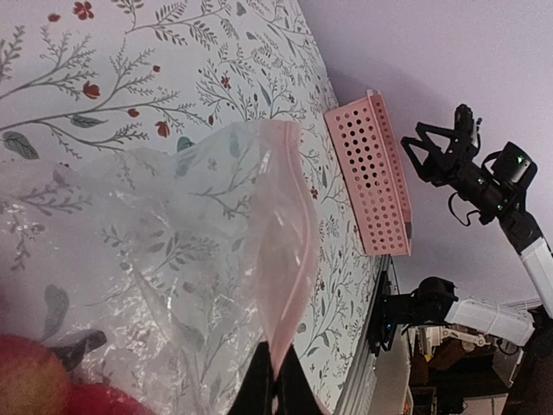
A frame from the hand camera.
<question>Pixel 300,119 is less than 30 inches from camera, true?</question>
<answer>yes</answer>
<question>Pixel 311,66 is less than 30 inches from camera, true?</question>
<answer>yes</answer>
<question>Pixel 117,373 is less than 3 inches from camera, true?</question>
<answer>no</answer>
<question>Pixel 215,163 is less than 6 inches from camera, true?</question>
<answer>no</answer>
